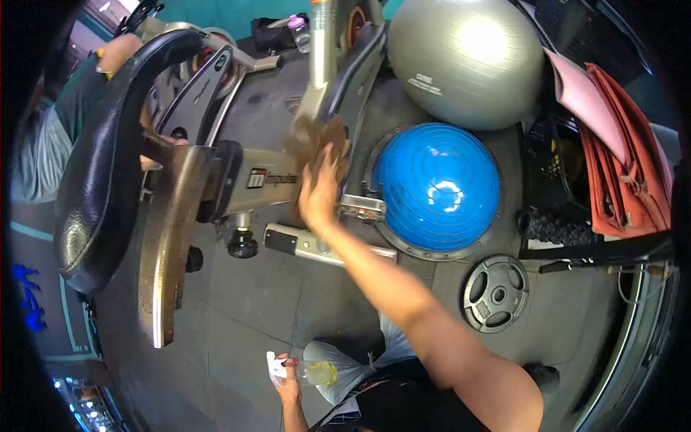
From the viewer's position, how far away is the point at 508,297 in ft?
2.165

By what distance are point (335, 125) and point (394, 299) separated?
37.5 centimetres

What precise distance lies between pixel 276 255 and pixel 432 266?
0.633 metres

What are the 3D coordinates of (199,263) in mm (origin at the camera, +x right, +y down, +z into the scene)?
(-191, 61, 231)

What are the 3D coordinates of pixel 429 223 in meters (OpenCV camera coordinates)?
(0.257, 0.025, 0.683)

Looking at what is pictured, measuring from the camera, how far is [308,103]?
0.446 metres

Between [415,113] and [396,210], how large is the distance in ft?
1.581

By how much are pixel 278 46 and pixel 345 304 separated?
5.157 ft

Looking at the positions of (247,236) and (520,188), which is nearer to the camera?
(247,236)

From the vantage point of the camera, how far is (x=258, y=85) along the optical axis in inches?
46.61

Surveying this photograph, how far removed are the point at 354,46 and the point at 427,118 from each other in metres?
0.442

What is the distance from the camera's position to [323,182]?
0.418 meters

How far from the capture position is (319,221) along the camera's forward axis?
412 millimetres

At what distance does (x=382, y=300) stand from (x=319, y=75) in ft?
1.632

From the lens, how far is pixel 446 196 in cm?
64.7

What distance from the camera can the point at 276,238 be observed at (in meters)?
0.812

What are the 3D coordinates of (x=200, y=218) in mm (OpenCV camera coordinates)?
(-187, 3, 234)

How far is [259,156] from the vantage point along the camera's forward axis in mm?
301

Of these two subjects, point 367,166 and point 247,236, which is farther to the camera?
point 367,166

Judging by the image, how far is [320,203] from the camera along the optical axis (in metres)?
0.412
